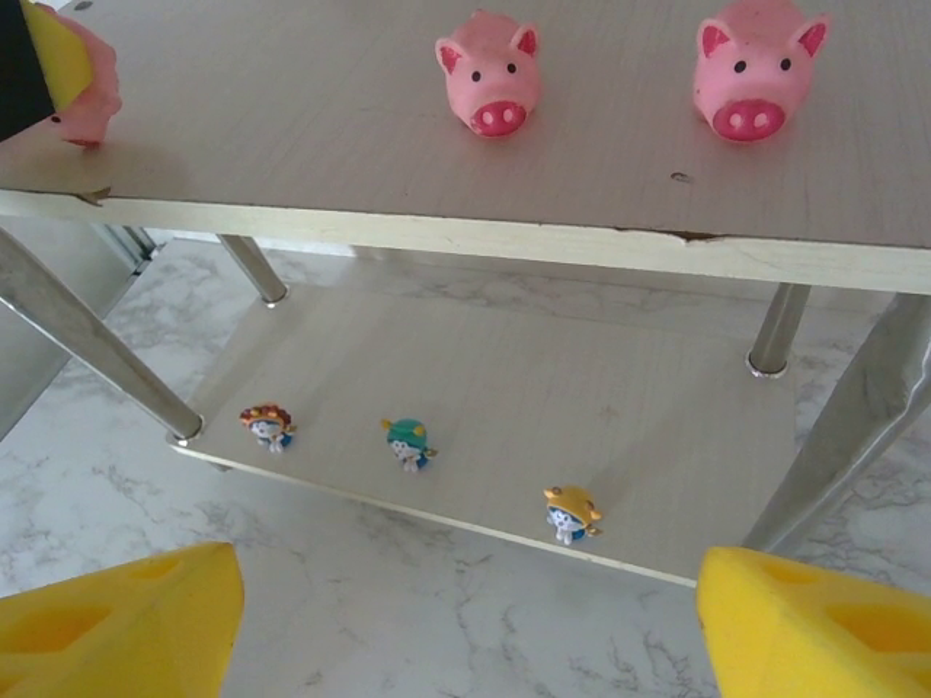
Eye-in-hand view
If the pink toy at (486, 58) were packed so it is in the same image column as the pink pig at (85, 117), would that mean pushing it left? Return JSON.
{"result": "yes"}
If the arm slides the pink pig to the left in the image, does that move it toward or away from the pink toy? Return JSON.
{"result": "away from"}
If the image were mirrored left to right before planning, on which side, right or left, would the top board at (282, 117) appear? Return JSON.
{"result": "right"}
